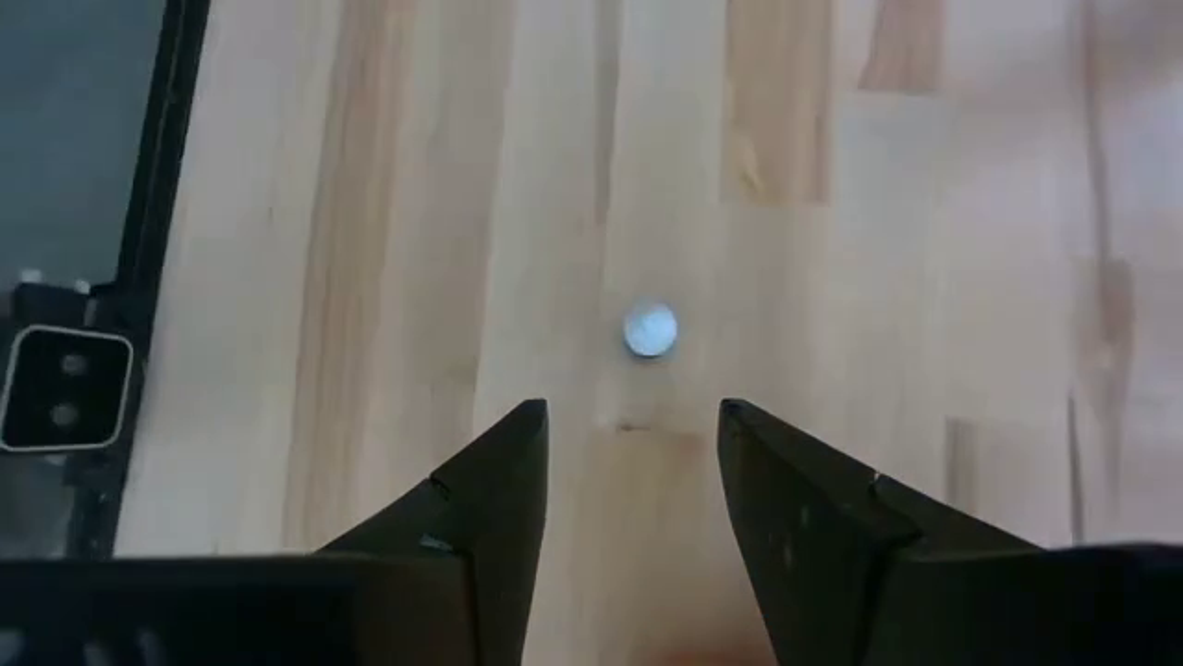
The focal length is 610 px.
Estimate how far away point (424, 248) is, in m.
0.25
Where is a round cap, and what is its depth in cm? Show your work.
Location: (649, 332)
Edges: (621, 330), (677, 330)
Apparent size = 677 - 621 = 56 px
Physical size ≈ 2.1 cm
Distance = focal length * physical size / apparent size = 610 * 2.1 / 56 = 22.9 cm
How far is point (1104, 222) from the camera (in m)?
0.23
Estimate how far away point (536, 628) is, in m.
0.22
